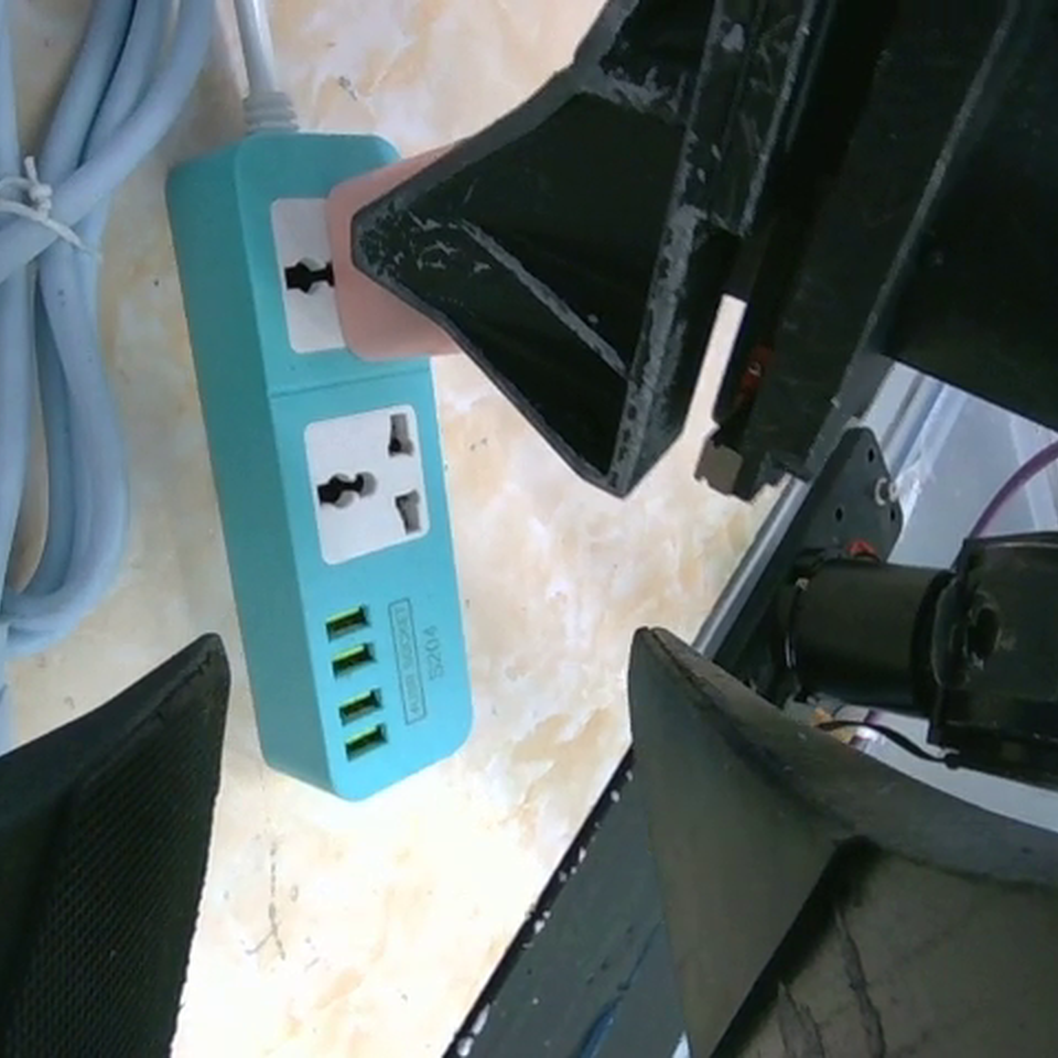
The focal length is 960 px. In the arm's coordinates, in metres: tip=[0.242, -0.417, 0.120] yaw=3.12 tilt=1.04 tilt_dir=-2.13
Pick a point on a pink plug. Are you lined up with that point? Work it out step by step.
Pink plug: at (389, 331)
Spot straight below the gripper: (146, 596)
Error right in the image ≈ 0.038 m
Error up in the image ≈ 0.061 m
Image right, in the arm's axes = (cos(yaw), sin(yaw)) = (cos(3.12), sin(3.12)) = (-1.000, 0.022)
Image up, in the arm's axes = (-sin(yaw), cos(yaw)) = (-0.022, -1.000)
Move = error right × image right + error up × image up = 0.038 × (-1.000, 0.022) + 0.061 × (-0.022, -1.000) = (-0.039, -0.060) m
New position = tip + move = (0.242, -0.417) + (-0.039, -0.060) = (0.203, -0.477) m
Distance to move = √((-0.039)² + (-0.060)²) = 0.072 m
Lined up (within 0.02 m)? 0.072 ≥ 0.02, so no
